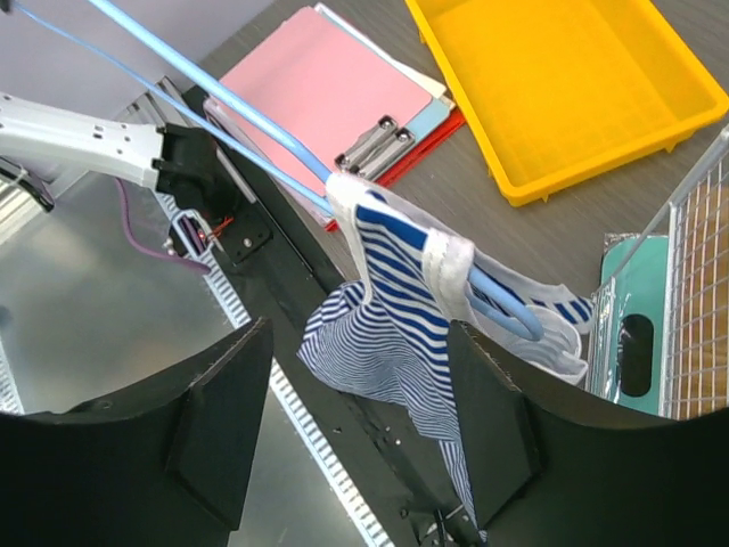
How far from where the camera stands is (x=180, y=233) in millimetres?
677

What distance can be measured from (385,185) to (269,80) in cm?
27.3

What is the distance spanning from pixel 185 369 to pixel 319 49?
0.70 meters

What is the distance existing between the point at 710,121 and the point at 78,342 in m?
0.86

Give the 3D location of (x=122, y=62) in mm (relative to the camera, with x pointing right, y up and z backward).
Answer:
(-405, 350, -733)

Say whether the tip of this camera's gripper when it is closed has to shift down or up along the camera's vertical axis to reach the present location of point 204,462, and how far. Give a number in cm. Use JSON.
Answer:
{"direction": "down", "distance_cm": 2.0}

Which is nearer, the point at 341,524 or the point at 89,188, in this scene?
the point at 341,524

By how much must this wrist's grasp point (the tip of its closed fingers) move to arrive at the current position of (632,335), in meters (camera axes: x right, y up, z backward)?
(0.275, -0.046, -0.303)

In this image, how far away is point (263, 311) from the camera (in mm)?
596

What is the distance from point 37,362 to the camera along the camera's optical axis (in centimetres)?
67.7

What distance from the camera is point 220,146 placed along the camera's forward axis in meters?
0.72

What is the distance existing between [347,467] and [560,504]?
0.48 meters

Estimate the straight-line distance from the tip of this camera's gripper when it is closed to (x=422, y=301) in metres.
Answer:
0.02

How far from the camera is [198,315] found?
624 mm

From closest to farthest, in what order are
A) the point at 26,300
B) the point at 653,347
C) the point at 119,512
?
the point at 119,512, the point at 653,347, the point at 26,300

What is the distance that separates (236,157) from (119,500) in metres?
0.69

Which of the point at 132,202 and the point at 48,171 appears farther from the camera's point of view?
the point at 48,171

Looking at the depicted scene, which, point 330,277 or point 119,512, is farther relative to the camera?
point 330,277

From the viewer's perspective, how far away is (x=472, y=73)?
2.039 ft

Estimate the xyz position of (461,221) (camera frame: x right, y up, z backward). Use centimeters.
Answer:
(12.0, 6.5, -56.2)

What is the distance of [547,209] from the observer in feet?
1.76

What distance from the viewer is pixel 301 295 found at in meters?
0.59

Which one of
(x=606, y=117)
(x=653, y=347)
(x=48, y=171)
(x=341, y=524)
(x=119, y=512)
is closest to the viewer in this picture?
(x=119, y=512)

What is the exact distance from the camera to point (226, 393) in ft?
0.33

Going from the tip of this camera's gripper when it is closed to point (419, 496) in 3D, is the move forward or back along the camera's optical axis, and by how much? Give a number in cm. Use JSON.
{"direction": "forward", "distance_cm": 32.8}

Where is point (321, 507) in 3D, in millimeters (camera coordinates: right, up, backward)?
(-51, -267, -504)

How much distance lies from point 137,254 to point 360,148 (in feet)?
1.26
